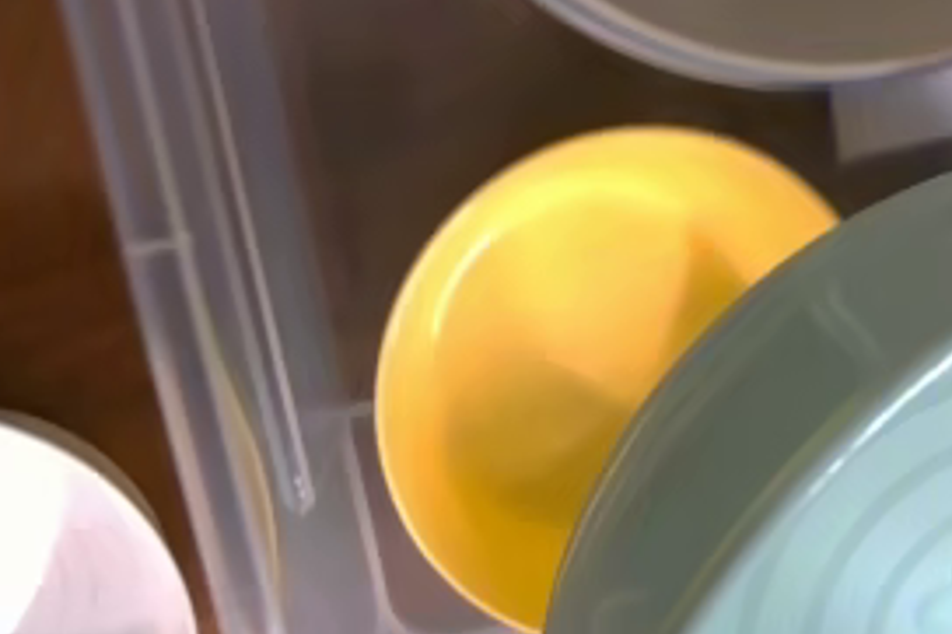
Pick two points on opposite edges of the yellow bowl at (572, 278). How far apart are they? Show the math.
True size ≈ 11.7 cm
Opposite edges: (413, 533), (703, 133)
Size in the image = sqrt((703 - 413)^2 + (533 - 133)^2) = 494 px
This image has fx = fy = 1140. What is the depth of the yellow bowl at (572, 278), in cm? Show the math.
Distance = focal length * true size / size in the image = 1140 * 11.7 / 494 = 27.0 cm
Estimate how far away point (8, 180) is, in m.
0.278
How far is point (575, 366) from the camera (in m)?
0.300
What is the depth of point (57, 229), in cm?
28.2
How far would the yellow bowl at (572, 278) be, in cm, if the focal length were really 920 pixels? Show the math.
Distance = focal length * true size / size in the image = 920 * 11.7 / 494 = 21.8 cm
